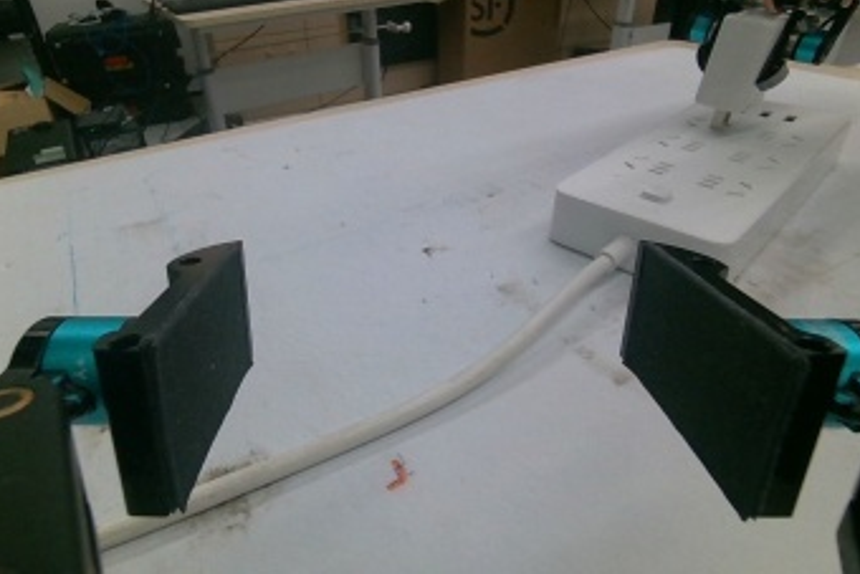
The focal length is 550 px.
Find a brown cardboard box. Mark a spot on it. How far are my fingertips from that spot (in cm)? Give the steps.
Where the fingertips would meet: at (436, 306), depth ≈ 11.4 cm
Brown cardboard box: at (499, 18), depth ≈ 250.3 cm
Ahead = object depth - fingertip depth = 250.3 - 11.4 = 238.9 cm
Right of the fingertips ≈ 49.1 cm
Down from the fingertips ≈ -115.8 cm
Distance = √(ahead² + right² + down²) = √(238.9² + 49.1² + (-115.8)²) = 270.0 cm
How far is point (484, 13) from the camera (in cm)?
246.6
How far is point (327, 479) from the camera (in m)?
0.18
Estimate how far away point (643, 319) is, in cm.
10.9
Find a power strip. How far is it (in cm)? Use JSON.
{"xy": [699, 188], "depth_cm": 27.0}
